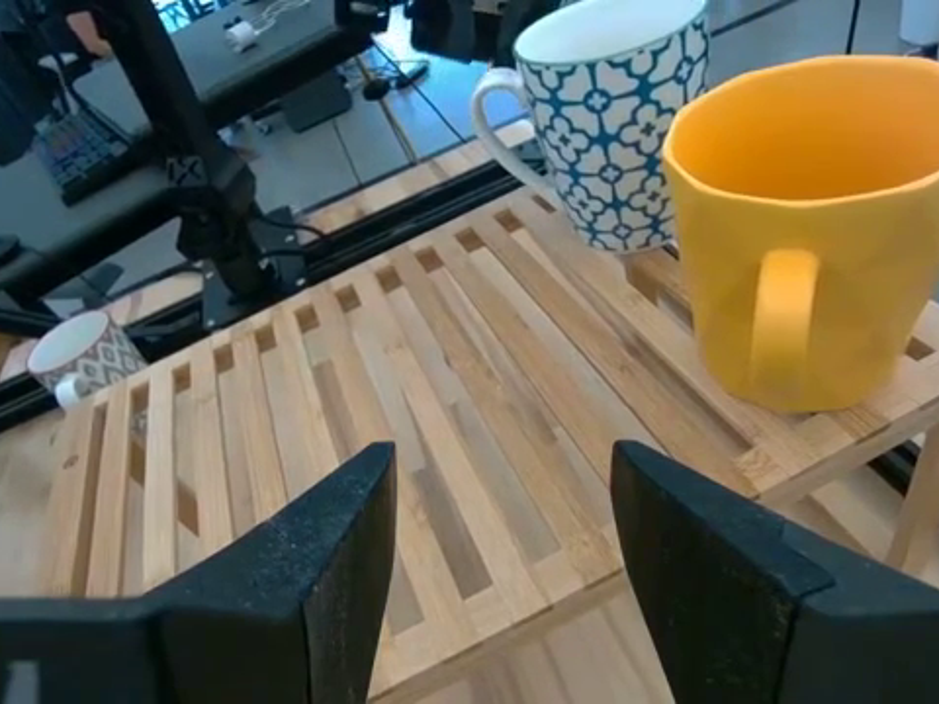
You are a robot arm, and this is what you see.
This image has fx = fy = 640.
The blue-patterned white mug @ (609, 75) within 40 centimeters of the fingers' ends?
yes

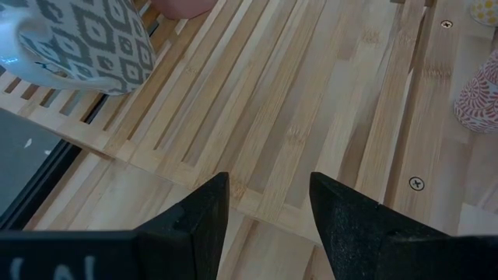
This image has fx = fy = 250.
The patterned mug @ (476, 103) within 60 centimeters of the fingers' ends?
yes

